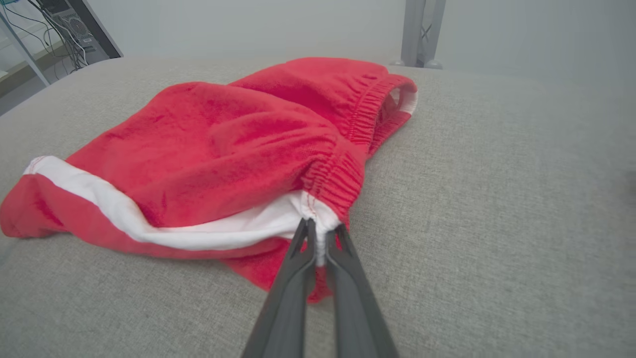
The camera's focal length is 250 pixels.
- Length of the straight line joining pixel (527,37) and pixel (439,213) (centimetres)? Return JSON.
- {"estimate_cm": 49.2}
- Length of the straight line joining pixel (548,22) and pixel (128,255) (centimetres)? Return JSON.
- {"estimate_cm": 65.9}
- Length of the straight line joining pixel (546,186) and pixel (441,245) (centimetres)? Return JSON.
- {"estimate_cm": 8.2}
